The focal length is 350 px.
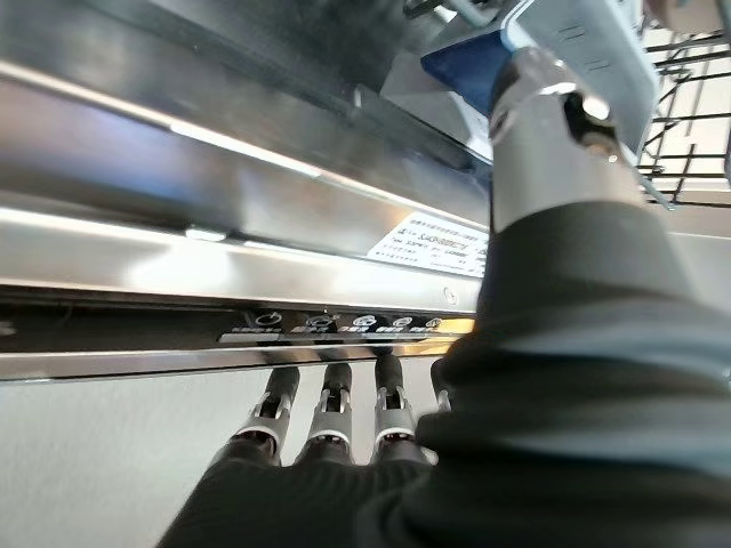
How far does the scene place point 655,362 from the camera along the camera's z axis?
0.05 meters

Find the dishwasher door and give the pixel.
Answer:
(227,275)
